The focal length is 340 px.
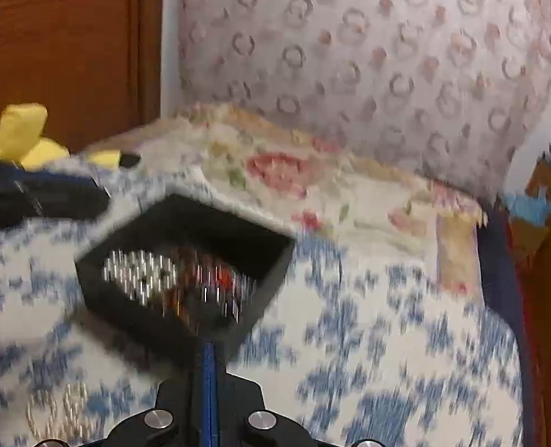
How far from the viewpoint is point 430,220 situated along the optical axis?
3.531 ft

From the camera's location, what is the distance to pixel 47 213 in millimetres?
124

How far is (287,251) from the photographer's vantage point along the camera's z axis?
266mm

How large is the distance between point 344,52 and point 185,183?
4.747 feet

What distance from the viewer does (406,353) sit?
0.28m

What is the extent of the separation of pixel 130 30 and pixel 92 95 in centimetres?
31.2

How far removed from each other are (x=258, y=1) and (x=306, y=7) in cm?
28.9

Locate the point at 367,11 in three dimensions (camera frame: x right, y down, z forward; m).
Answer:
(0.569, -1.197, 1.630)

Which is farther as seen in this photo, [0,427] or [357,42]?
[357,42]

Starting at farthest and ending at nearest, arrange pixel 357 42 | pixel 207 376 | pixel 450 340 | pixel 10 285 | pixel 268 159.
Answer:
1. pixel 357 42
2. pixel 268 159
3. pixel 450 340
4. pixel 10 285
5. pixel 207 376

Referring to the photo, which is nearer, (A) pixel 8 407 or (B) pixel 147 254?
(A) pixel 8 407

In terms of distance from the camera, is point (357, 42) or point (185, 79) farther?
point (185, 79)

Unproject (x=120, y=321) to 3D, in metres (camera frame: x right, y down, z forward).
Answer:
(-0.114, 0.073, 0.230)

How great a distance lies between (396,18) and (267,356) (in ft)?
6.49

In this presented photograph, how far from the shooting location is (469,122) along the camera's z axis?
172.3 cm

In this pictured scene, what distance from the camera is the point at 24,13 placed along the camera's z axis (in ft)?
2.06

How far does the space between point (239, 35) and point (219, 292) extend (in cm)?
207.3

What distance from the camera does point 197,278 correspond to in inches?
9.67

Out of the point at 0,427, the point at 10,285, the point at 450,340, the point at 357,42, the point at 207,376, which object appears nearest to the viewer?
the point at 207,376

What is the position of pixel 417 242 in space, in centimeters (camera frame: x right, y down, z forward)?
(41.9, 4.5, 95.1)

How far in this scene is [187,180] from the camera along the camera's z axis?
34.86 inches

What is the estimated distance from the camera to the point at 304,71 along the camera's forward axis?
1.93m

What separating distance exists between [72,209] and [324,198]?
948 millimetres
